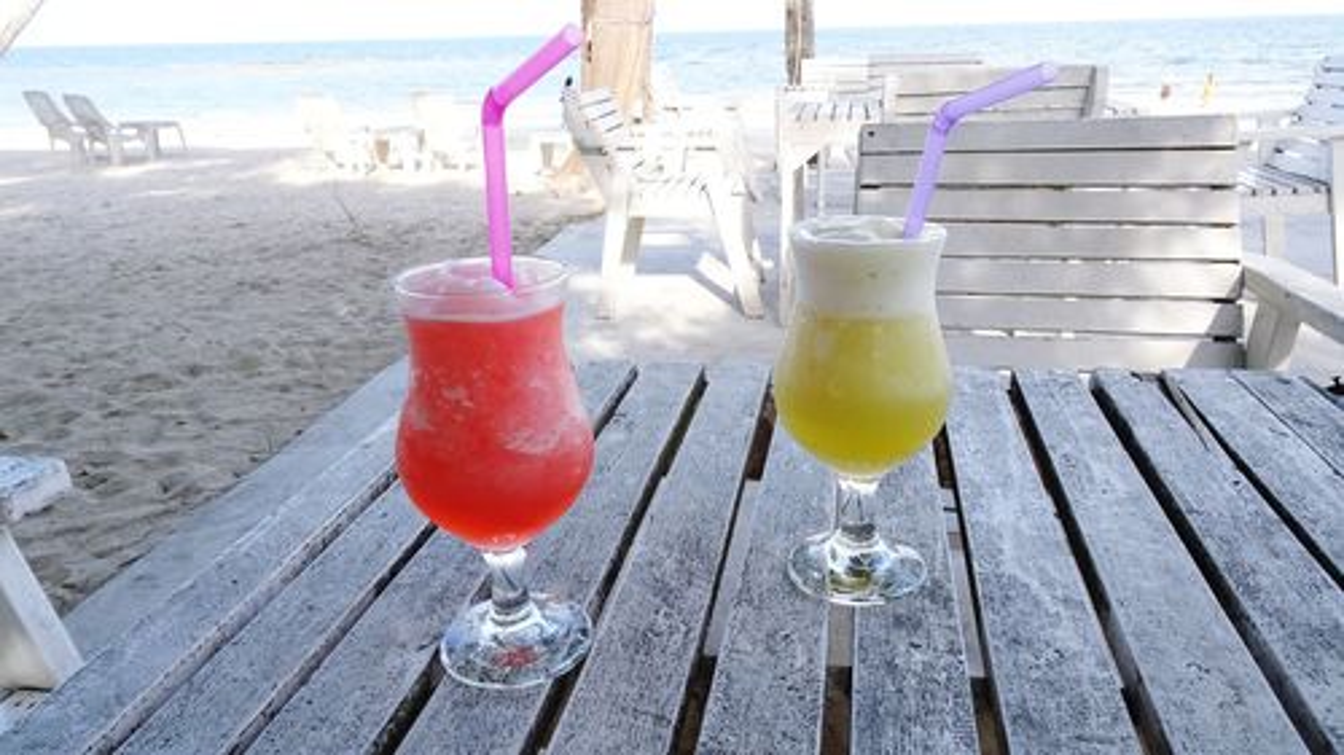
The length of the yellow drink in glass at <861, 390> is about 188 mm.
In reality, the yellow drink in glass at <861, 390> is 85 mm wide.
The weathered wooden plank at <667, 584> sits 689 mm from the camera.
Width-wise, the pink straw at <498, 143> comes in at 9 mm.
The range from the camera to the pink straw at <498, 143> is 618 mm.
